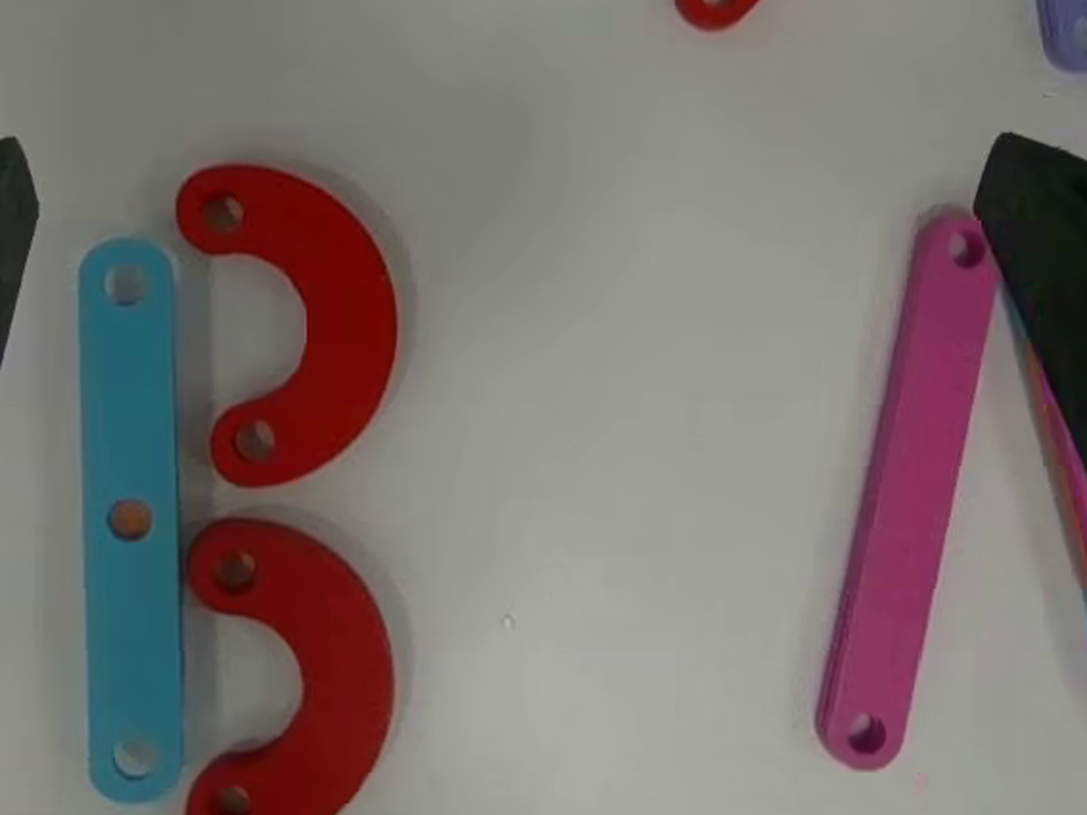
1. Is the blue strip at x=127, y=271 small enough across to fit a 0.0091 m opening? Answer yes or no.
No.
2. How far does the blue strip at x=127, y=271 lie from the point of view of this shot, in meters? Round it.
0.27 m.
3. Along the viewing direction, how far away is the pink strip at x=953, y=277, in meters? Round it.
0.28 m.
4. How big is the blue strip at x=127, y=271 along its longest side, in meters? Round it.
0.12 m.
5. If you measured straight from the pink strip at x=953, y=277 to the blue strip at x=127, y=271 with a ruler, what would you get, in meters? Round it.
0.19 m.
